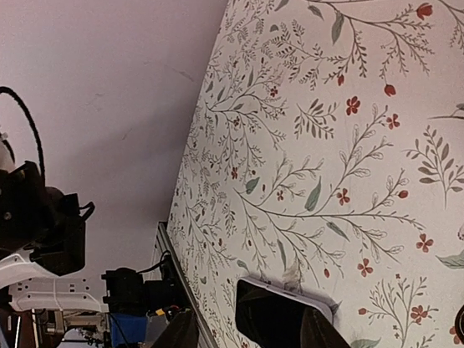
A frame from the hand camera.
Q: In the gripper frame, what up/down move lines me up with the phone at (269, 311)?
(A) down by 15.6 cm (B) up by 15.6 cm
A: (A) down by 15.6 cm
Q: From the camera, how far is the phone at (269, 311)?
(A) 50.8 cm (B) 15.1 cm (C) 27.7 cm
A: (C) 27.7 cm
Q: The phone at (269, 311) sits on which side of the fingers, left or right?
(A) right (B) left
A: (A) right
